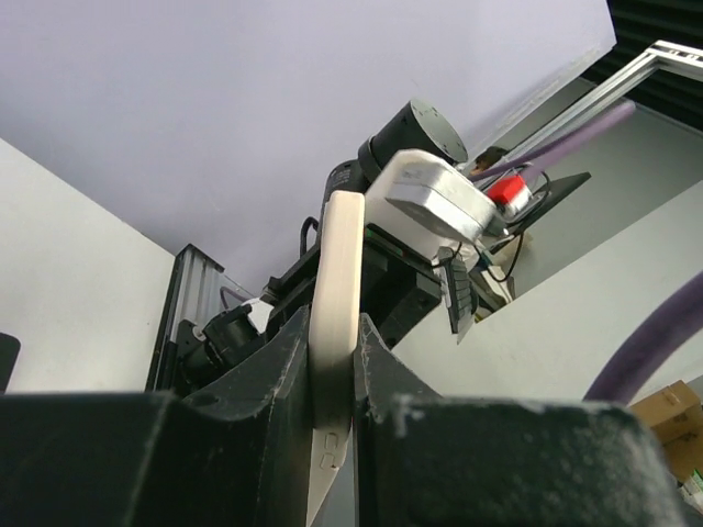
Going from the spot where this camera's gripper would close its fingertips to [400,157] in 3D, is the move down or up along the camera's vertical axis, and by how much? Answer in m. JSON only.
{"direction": "up", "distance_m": 0.076}

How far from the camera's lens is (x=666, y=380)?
1.964 metres

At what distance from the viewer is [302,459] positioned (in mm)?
102

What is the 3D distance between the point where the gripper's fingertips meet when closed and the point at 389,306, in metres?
0.101

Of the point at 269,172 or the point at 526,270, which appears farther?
the point at 526,270

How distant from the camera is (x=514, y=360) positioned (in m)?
2.428

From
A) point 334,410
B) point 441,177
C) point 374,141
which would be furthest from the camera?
point 374,141

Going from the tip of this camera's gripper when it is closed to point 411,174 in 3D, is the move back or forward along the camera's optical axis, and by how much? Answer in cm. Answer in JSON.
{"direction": "forward", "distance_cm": 6.6}

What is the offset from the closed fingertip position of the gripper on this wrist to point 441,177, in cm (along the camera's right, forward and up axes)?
(4.7, 4.8, 5.9)

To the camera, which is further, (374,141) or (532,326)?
(532,326)

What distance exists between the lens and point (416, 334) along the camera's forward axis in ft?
9.549

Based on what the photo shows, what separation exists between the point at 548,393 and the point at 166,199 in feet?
6.984

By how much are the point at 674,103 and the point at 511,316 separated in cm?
171.1

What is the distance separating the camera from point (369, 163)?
0.976 ft

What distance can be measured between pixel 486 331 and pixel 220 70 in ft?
7.575

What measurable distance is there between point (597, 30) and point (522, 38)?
0.546 ft

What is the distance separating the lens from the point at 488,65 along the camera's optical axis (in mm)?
828

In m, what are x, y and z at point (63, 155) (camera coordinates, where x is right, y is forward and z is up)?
(-0.476, 0.711, 0.188)

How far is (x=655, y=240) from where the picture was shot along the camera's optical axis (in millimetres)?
2350

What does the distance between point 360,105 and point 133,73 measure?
15.12 inches

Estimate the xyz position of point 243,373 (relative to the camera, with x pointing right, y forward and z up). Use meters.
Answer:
(-0.022, 0.088, -0.022)

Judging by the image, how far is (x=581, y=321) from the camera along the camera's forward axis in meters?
2.337

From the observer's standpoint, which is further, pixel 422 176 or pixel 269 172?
pixel 269 172

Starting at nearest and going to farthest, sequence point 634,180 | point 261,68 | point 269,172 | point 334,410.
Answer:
point 334,410
point 261,68
point 269,172
point 634,180

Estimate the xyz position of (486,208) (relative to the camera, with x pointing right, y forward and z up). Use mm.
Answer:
(66, 207, 29)

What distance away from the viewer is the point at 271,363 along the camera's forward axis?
0.094 meters

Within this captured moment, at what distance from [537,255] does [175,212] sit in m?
2.468
